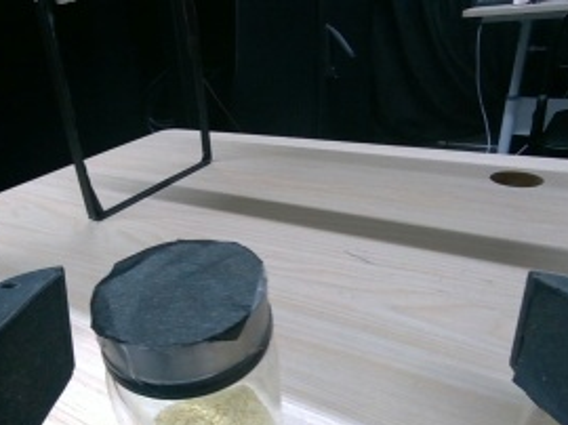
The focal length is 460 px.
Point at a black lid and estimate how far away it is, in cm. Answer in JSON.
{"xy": [181, 325], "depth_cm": 12.6}
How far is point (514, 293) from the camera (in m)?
0.300
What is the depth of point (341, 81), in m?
1.916
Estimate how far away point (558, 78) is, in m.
1.736
